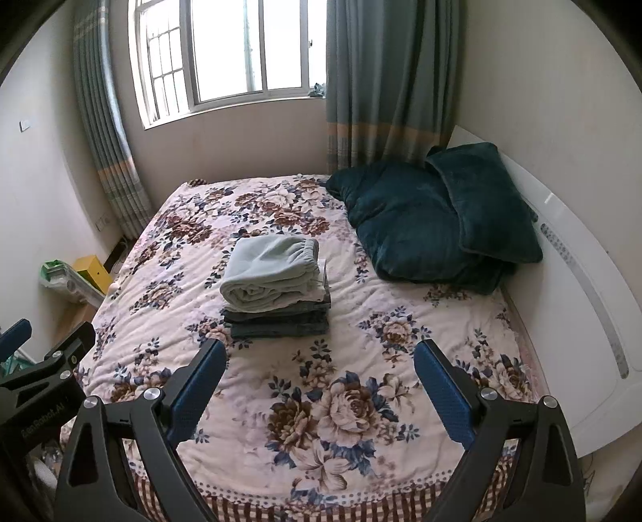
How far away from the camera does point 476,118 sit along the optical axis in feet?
3.419

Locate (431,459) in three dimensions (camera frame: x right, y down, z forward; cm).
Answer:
(29.6, 49.7, 47.0)

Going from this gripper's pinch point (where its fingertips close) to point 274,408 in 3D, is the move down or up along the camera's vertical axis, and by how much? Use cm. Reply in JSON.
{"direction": "down", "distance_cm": 33.1}

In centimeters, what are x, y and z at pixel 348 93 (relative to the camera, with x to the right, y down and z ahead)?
(17.1, -107.0, 120.2)

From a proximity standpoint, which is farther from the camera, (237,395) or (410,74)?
(410,74)

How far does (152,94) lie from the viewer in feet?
4.018

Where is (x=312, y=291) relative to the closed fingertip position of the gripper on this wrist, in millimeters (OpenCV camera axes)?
(-21, 17, 563)

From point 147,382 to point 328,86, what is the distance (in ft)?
5.541

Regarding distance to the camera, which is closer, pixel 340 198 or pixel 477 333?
pixel 477 333

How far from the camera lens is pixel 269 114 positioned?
1.398 meters

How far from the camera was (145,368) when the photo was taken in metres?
0.632

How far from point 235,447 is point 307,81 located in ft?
6.309

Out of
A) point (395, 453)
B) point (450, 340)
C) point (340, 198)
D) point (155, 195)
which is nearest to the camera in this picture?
point (395, 453)

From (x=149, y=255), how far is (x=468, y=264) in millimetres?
1394

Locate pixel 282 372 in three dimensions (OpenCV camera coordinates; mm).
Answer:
(-106, 288, 672)

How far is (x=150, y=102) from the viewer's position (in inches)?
49.25

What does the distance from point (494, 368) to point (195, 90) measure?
2.282 m

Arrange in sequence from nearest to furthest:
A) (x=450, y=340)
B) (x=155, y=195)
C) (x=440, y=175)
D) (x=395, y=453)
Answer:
(x=395, y=453)
(x=450, y=340)
(x=440, y=175)
(x=155, y=195)

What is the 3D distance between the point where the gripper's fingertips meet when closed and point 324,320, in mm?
648

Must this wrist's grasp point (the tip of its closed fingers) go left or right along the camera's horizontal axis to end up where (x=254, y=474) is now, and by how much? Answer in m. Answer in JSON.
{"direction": "left", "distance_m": 0.164}

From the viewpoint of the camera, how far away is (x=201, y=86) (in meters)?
1.275

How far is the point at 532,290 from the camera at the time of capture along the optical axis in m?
0.735

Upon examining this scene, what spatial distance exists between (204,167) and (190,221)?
2.335 ft

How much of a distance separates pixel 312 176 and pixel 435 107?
955 millimetres

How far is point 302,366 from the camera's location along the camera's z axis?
2.253 feet

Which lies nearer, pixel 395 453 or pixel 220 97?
pixel 395 453

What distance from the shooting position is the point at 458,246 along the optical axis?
77.7cm
